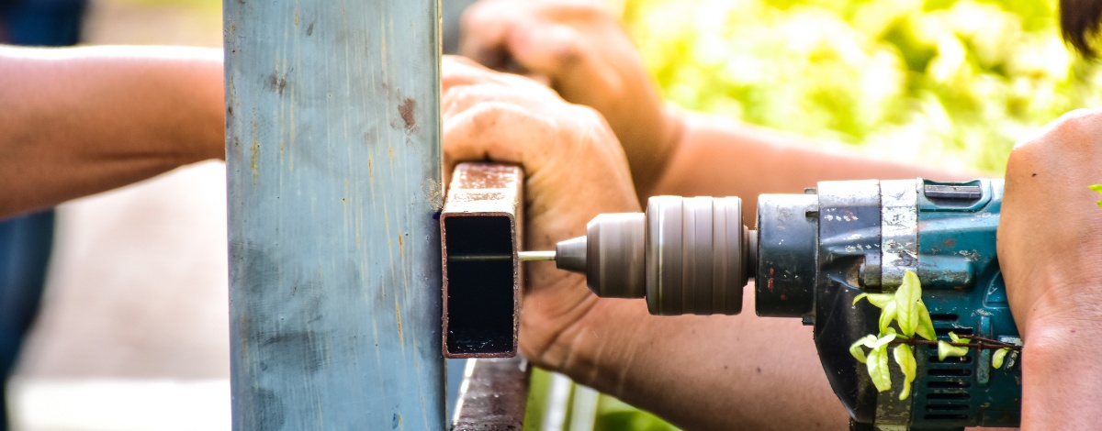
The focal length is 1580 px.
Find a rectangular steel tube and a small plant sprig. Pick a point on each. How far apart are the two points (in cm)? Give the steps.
Rectangular steel tube: pixel (481, 259), depth ~ 55.6 cm
Small plant sprig: pixel (907, 332), depth ~ 53.4 cm
Gap in the image plane ~ 14.7 cm
Depth gap = 55.6 - 53.4 = 2.2 cm
Distance = sqrt(gap in the image plane**2 + depth gap**2) = sqrt(14.7**2 + 2.2**2) = 14.9 cm
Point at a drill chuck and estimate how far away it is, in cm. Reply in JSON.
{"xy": [668, 255], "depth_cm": 56.3}
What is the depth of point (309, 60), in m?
0.519
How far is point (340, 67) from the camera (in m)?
0.520
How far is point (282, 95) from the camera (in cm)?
52.2
